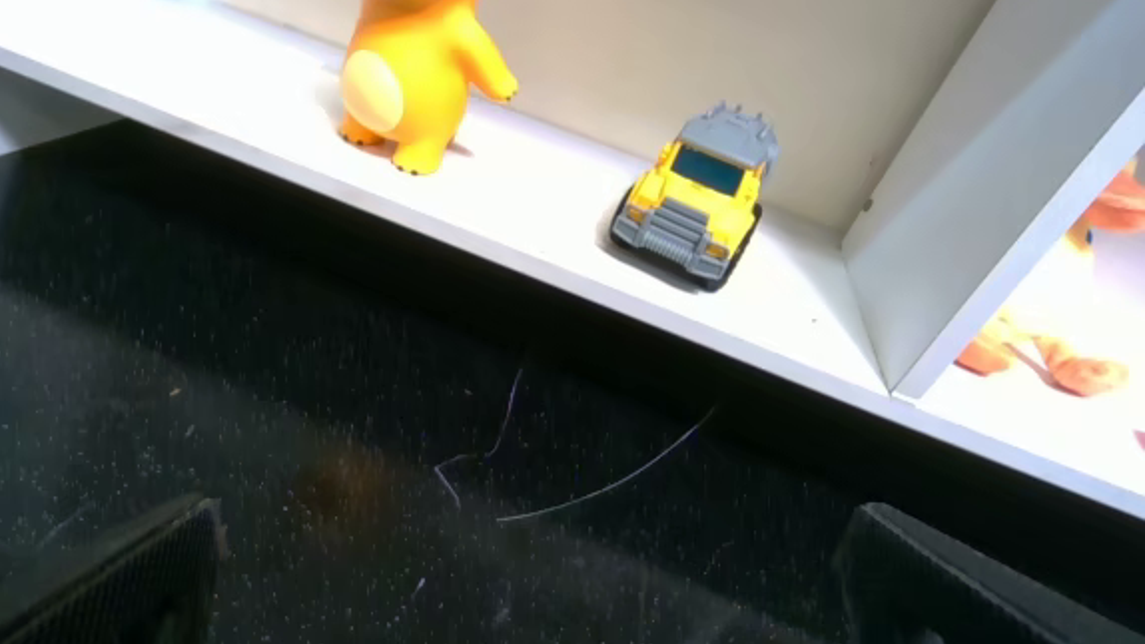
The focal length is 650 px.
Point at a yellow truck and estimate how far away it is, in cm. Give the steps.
Location: (701, 186)
Edges: (656, 161), (759, 217)
Size in the image = √((759 - 656)² + (217 - 161)²) = 117 px
Real size ≈ 5.4 cm
Distance = focal length · real size / size in the image = 650 · 5.4 / 117 = 30.0 cm
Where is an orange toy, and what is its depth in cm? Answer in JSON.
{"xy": [411, 76], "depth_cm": 30.6}
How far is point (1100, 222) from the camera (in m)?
0.318
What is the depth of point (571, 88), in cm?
44.2
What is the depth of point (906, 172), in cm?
36.5
